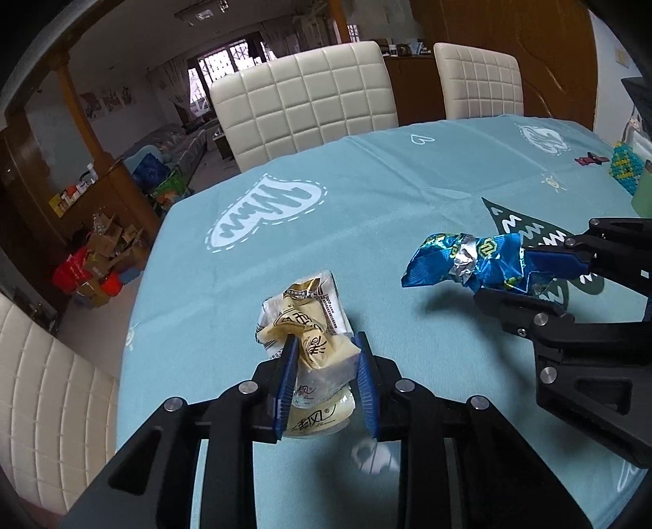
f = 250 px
Need depth of the point at (188,211) from the camera. About 379 millimetres from the camera.
Estimate depth: the point at (176,86). 3387 millimetres.
What depth would a depth sensor at the camera report for the point at (131,343)? It's about 218 millimetres away.
